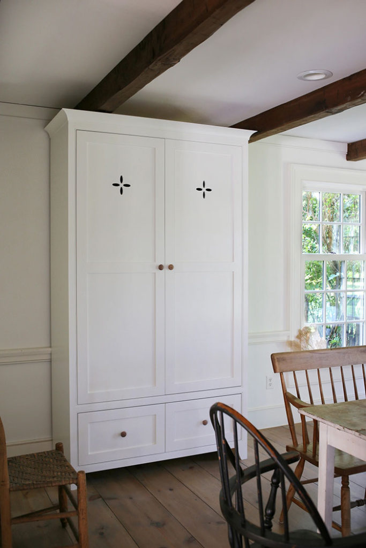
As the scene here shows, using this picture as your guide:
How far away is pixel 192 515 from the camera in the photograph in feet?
8.87

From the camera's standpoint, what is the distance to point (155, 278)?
3.22m

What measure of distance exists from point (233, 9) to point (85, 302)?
72.2 inches

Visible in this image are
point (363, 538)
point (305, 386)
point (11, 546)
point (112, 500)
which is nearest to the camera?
point (363, 538)

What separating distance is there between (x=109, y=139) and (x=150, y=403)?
5.33ft

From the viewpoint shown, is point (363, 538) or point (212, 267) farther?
point (212, 267)

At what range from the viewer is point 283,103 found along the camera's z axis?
335 centimetres

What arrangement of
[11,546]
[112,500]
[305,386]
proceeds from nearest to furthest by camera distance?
[11,546]
[112,500]
[305,386]

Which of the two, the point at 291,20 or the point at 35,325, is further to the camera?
the point at 35,325

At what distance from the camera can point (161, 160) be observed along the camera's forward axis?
10.6 feet

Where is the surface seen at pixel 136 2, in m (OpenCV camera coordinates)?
(-0.18, -1.07, 2.04)

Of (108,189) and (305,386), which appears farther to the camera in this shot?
(305,386)

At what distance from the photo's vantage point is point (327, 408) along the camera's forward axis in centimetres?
214

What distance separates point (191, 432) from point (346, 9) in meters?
2.51

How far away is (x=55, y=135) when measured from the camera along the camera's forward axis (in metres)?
3.27

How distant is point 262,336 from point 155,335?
1200 millimetres

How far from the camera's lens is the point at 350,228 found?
4.67m

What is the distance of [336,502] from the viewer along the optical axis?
284 centimetres

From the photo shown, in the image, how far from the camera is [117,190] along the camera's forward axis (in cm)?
311

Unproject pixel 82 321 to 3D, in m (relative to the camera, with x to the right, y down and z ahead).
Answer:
(-0.59, 0.28, 3.03)

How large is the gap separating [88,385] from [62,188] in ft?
3.88

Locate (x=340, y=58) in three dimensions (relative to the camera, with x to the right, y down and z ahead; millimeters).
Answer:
(786, -1079, 2582)

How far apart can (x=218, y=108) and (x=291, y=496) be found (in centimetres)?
239
